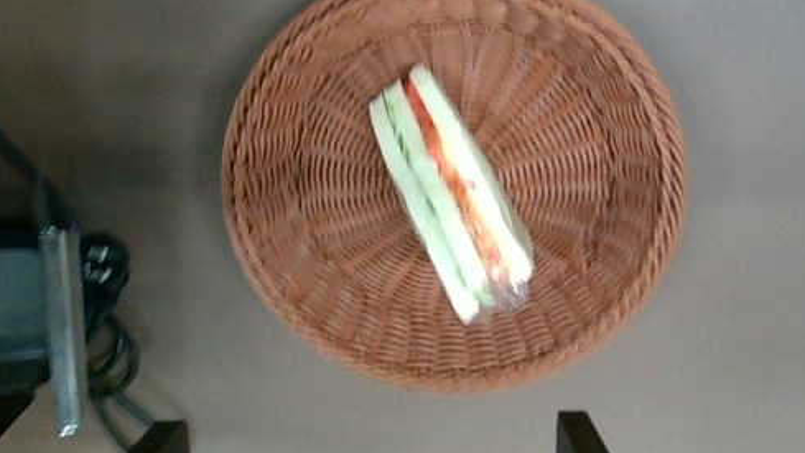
Is it a mistake to think the basket seen at <591, 117> is smaller in real life than the sandwich? Yes.
A snug case is made for the sandwich and another for the basket seen at <591, 117>. Which case should the gripper reach for to store the sandwich, the bigger box or the smaller box? The smaller box.
